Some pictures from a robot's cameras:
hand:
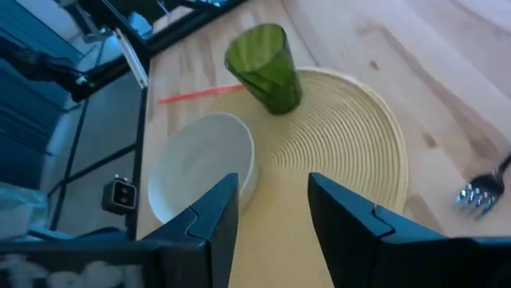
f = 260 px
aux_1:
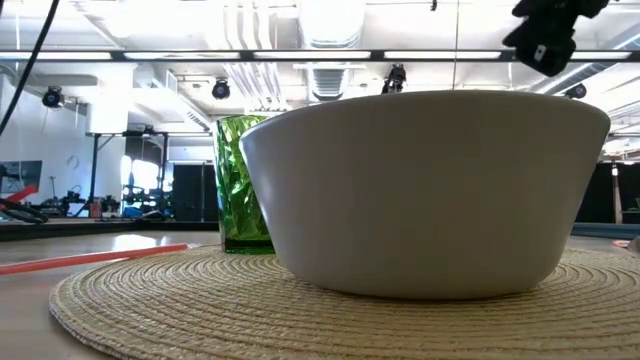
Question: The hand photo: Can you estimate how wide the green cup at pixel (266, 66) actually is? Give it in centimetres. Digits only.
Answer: 7.8

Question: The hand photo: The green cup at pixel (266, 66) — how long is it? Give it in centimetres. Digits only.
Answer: 12.8

